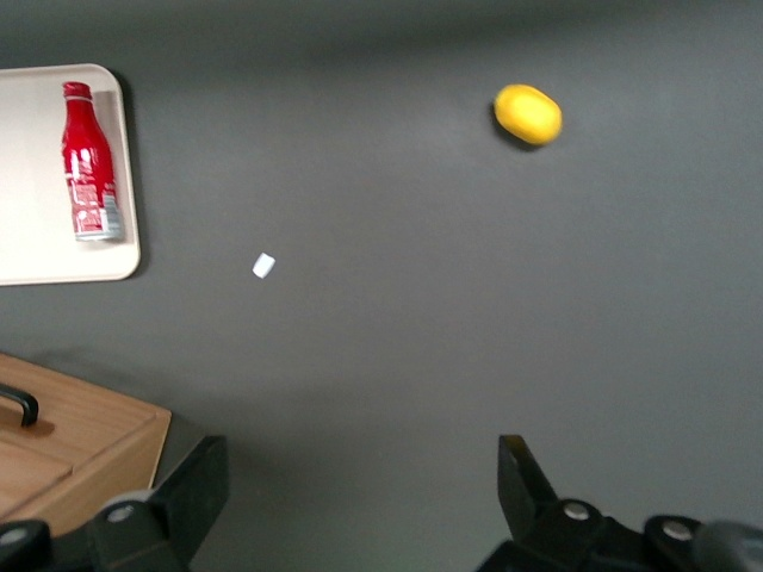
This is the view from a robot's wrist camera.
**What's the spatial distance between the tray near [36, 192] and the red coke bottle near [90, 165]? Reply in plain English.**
Around 11.1 centimeters.

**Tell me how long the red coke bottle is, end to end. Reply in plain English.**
Roughly 19.1 centimeters at its longest.

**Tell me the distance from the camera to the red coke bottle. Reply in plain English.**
55.1 centimeters, roughly.

